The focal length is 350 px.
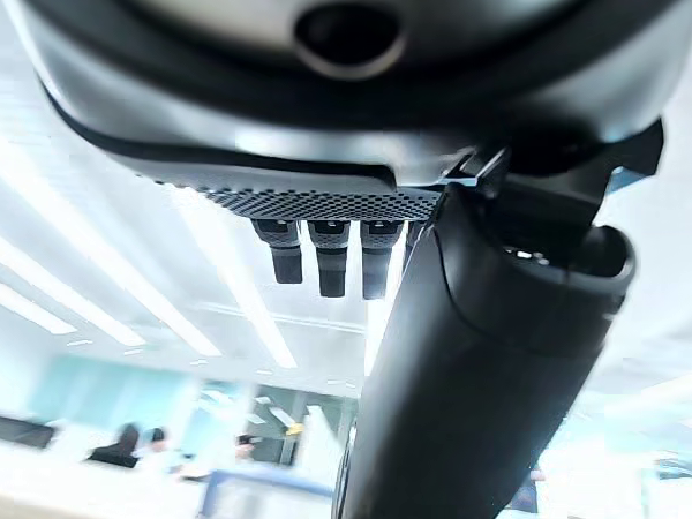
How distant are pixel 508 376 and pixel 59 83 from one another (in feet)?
0.285

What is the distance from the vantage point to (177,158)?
63 millimetres

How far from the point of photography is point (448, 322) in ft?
0.214

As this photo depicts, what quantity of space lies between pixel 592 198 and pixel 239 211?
81 millimetres

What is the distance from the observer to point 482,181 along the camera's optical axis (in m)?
0.061

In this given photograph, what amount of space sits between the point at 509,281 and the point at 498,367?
0.058 ft

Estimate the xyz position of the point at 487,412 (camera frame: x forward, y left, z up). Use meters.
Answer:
(0.068, -0.028, -0.031)

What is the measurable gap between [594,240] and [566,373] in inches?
0.98

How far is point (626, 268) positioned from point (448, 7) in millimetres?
51

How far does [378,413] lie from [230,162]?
63 millimetres

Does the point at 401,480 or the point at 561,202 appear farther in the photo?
the point at 401,480

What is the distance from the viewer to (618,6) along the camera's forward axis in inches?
1.63

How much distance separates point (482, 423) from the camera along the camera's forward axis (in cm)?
6.8

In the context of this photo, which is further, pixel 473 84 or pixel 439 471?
pixel 439 471

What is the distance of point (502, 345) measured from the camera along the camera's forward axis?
0.206ft

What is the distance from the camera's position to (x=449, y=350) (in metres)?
0.066

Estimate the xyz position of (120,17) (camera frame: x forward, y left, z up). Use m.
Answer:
(0.046, 0.028, 0.030)

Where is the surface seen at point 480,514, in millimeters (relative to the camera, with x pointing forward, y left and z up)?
(76, -31, -59)

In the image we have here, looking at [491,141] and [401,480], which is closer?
[491,141]

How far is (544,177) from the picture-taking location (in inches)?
2.22

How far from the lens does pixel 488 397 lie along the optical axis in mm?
67
